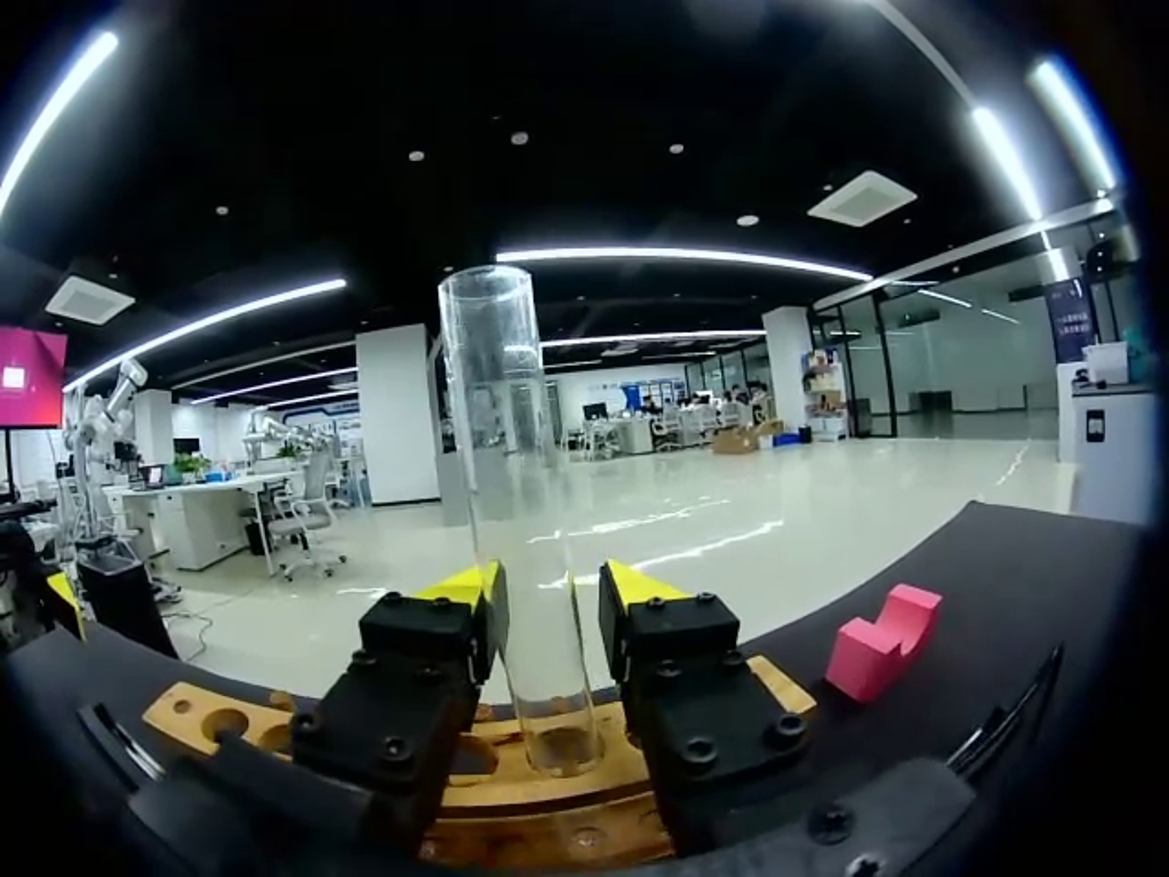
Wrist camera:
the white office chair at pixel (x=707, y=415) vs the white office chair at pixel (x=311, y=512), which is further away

white office chair at pixel (x=707, y=415)

